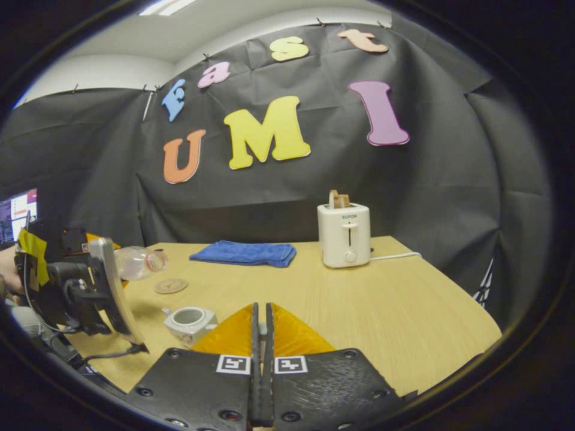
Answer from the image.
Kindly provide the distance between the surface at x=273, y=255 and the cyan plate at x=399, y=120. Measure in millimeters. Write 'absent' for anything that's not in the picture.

absent

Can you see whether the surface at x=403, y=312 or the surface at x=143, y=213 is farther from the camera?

The surface at x=143, y=213.

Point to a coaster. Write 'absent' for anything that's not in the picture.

x=171, y=285

